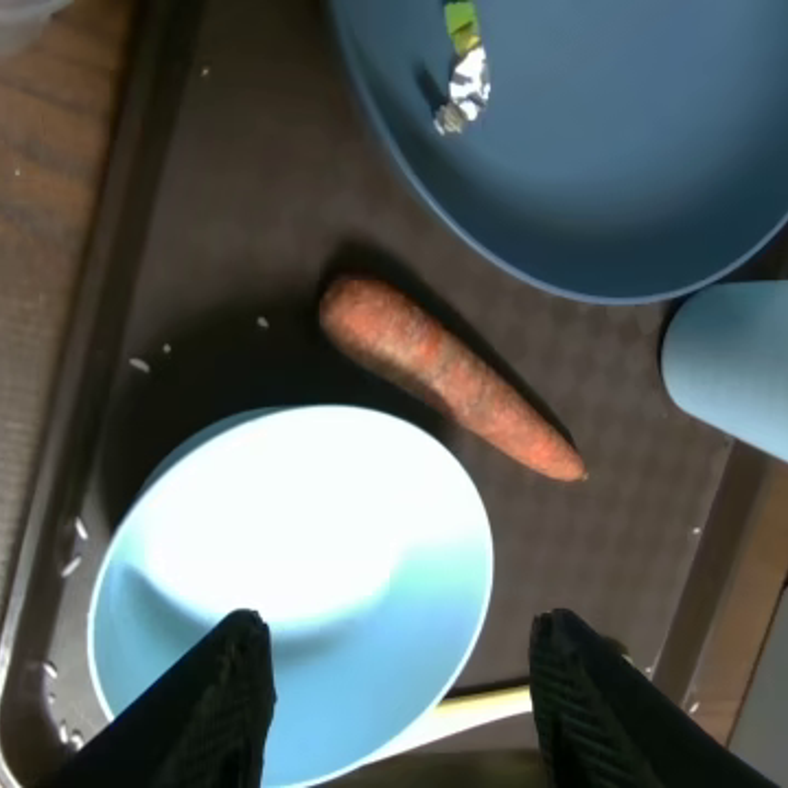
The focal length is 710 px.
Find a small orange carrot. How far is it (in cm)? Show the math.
Pixel: (377, 327)
Endpoints: (440, 407), (475, 354)
Size in the image = √((475 − 440)² + (407 − 354)²) = 64 px
Real size ≈ 2.1 cm
Distance = focal length × real size ÷ size in the image = 710 × 2.1 ÷ 64 = 23.3 cm
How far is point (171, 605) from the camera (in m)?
0.22
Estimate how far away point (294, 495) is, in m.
0.23
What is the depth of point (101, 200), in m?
0.20
